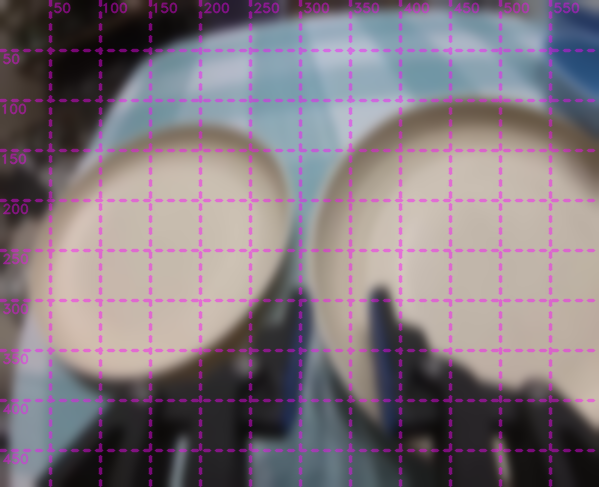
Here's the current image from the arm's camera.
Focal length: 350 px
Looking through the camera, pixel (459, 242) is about 16cm away.
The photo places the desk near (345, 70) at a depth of 33cm.
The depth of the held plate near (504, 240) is 16cm.
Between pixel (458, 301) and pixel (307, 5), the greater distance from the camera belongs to pixel (307, 5).
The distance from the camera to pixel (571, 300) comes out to 14cm.
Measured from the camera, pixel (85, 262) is 22cm away.
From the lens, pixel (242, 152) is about 24cm away.
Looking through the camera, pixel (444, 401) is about 7cm away.
